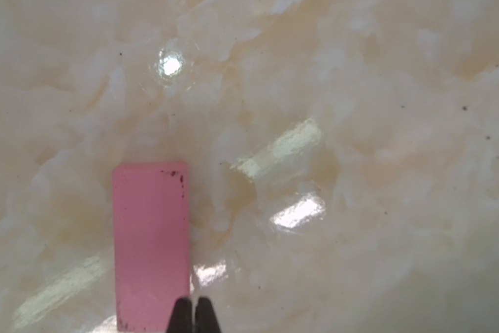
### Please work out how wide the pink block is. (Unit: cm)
2.9 centimetres

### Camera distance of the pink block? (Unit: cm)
12.8 centimetres

